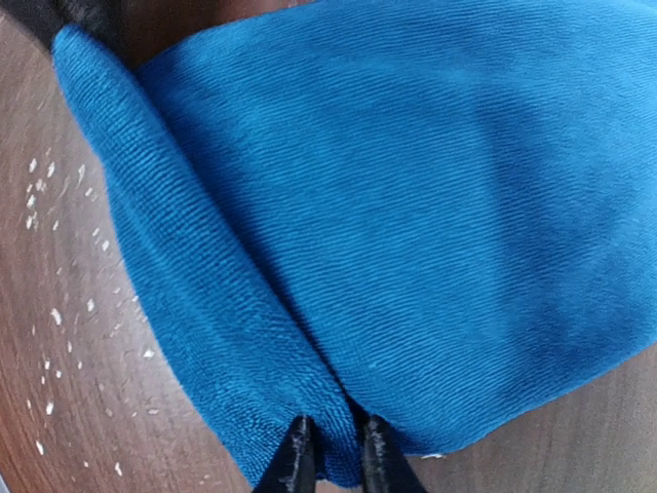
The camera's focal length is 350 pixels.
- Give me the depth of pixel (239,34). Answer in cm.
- roughly 8.9 centimetres
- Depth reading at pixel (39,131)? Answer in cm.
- roughly 10.3 centimetres
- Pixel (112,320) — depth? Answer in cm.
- roughly 10.4 centimetres
